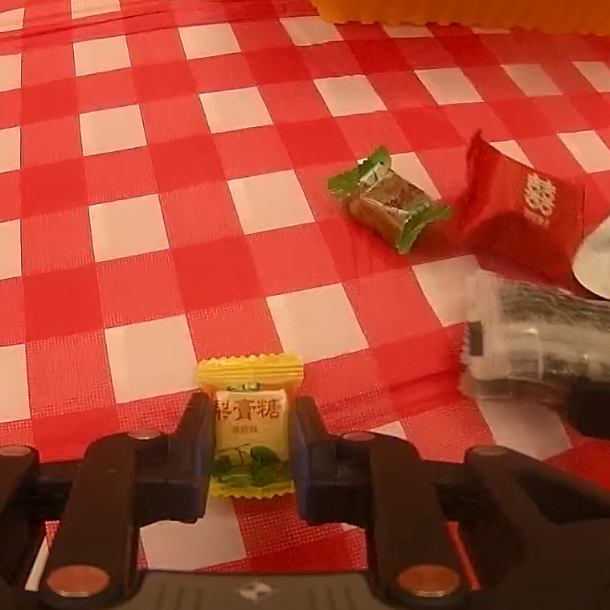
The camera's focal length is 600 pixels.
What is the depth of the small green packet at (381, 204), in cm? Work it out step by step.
True span: about 2.3 cm
Opposite edges: (363, 224), (405, 180)
Span in the image = sqrt((405 - 363)^2 + (224 - 180)^2) = 61 px
Depth = focal length * true span / span in the image = 600 * 2.3 / 61 = 22.6 cm
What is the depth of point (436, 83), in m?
0.280
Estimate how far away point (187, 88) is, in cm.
26.9
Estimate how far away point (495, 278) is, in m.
0.194
